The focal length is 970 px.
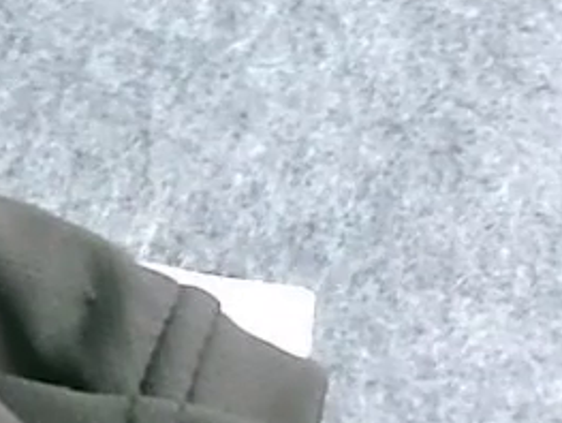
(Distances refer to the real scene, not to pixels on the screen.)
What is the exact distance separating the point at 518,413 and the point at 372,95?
0.072 metres

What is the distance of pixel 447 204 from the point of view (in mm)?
200

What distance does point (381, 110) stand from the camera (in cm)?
20.6

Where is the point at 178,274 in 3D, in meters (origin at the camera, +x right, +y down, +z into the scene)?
(-0.020, 0.012, 0.186)

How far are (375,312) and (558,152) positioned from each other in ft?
0.182

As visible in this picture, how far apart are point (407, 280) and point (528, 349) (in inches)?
1.07

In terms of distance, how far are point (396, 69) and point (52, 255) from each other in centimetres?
9.2

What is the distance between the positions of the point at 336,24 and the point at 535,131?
48 mm

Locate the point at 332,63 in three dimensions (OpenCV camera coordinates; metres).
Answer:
(0.011, -0.032, 0.209)

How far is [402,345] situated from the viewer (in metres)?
0.186

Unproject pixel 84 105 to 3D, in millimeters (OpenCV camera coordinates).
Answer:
(-40, -21, 197)

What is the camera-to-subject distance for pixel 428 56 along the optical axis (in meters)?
0.213

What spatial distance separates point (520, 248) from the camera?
198 millimetres

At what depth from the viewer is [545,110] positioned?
212mm

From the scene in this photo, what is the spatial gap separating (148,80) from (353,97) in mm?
43

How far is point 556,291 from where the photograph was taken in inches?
7.68

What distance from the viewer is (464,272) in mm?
194

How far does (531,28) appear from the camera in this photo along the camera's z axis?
22.0cm
